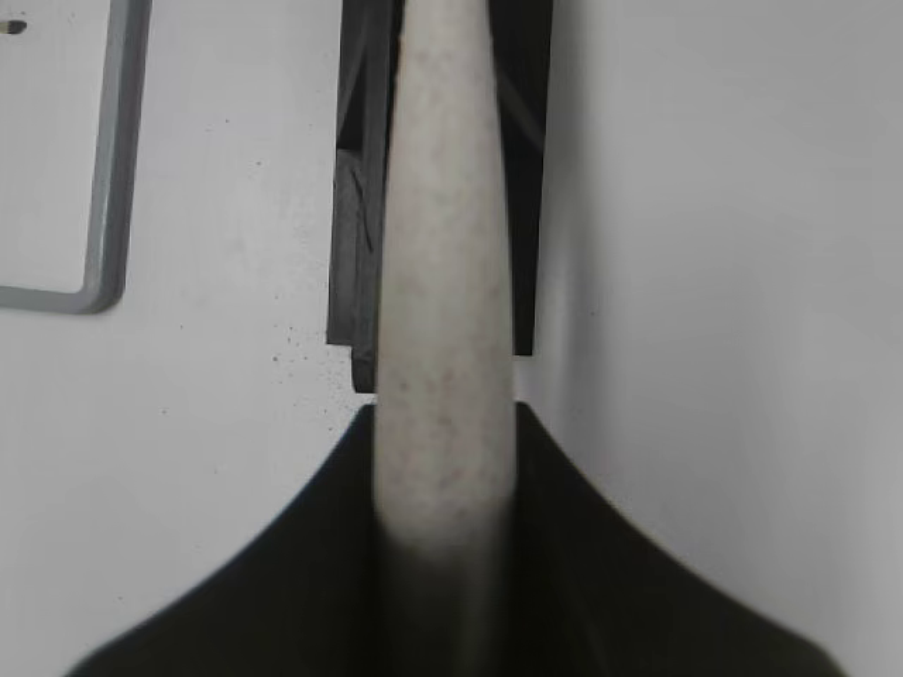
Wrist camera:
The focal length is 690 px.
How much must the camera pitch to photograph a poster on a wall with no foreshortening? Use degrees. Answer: 86
